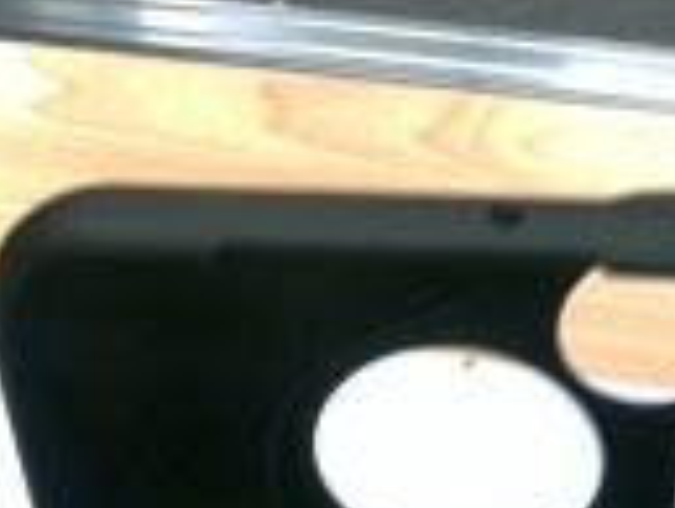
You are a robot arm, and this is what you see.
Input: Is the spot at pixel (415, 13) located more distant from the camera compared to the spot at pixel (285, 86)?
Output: Yes
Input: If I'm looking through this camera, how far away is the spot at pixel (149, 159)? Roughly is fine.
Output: 337 millimetres
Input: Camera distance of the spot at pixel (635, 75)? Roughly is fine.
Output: 1203 millimetres
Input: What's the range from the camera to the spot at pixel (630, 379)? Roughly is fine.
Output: 272 millimetres
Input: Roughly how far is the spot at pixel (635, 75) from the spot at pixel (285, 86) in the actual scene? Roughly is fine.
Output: 924 millimetres
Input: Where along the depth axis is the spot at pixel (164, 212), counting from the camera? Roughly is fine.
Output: 97 millimetres
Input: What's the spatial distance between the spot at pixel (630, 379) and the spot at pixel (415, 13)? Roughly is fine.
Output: 1062 millimetres
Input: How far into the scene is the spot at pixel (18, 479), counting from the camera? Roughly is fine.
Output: 256 millimetres
